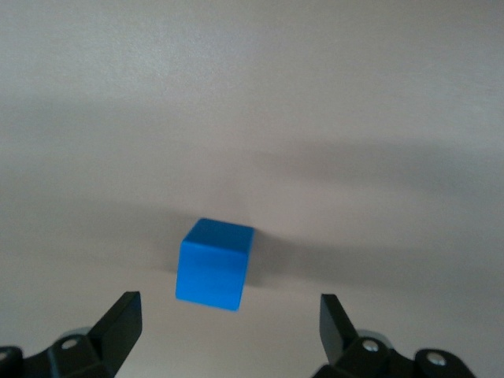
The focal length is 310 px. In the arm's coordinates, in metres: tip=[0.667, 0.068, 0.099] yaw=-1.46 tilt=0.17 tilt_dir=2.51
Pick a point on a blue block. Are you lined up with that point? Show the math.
Blue block: at (216, 247)
Spot straight below the gripper: (244, 262)
Gap right in the picture ≈ -0.020 m
Gap up in the picture ≈ 0.009 m
Picture right, in the arm's axes = (cos(yaw), sin(yaw)) = (cos(-1.46), sin(-1.46)) = (0.111, -0.994)
Picture up, in the arm's axes = (-sin(yaw), cos(yaw)) = (0.994, 0.111)
Move = gap right × picture right + gap up × picture up = -0.020 × (0.111, -0.994) + 0.009 × (0.994, 0.111) = (0.007, 0.021) m
Goal = tip + move = (0.667, 0.068) + (0.007, 0.021) = (0.674, 0.089) m
Length of the move = √(0.007² + 0.021²) = 0.022 m
Lined up (within 0.02 m)? 0.022 ≥ 0.02, so no
